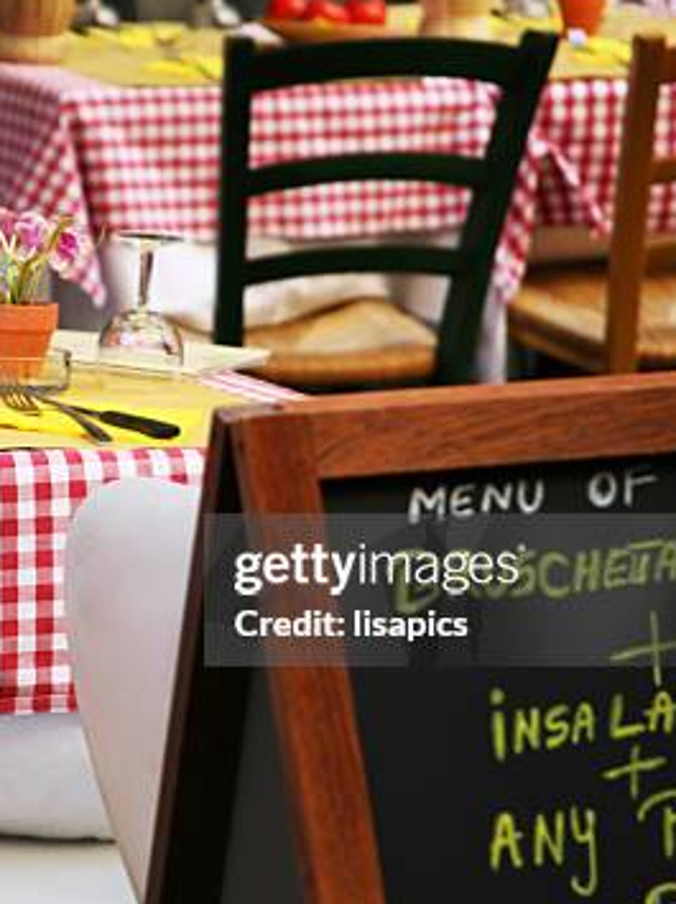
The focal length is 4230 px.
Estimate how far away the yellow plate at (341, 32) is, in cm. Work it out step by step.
Opposite edges: (268, 29), (405, 35)
True size ≈ 24.2 cm
Apparent size = √((405 − 268)² + (35 − 29)²) = 137 px
Distance = focal length × true size / apparent size = 4230 × 24.2 / 137 = 747.2 cm
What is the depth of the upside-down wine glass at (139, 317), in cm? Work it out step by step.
Opposite edges: (141, 233), (141, 366)
True size ≈ 13.3 cm
Apparent size = 366 − 233 = 133 px
Distance = focal length × true size / apparent size = 4230 × 13.3 / 133 = 423.0 cm
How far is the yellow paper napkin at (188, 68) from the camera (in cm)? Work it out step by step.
Opposite edges: (146, 66), (221, 72)
True size ≈ 12.3 cm
Apparent size = √((221 − 146)² + (72 − 66)²) = 75 px
Distance = focal length × true size / apparent size = 4230 × 12.3 / 75 = 693.7 cm
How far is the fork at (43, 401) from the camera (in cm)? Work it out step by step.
Opposite edges: (0, 392), (111, 434)
True size ≈ 11.3 cm
Apparent size = √((111 − 0)² + (434 − 392)²) = 119 px
Distance = focal length × true size / apparent size = 4230 × 11.3 / 119 = 401.7 cm
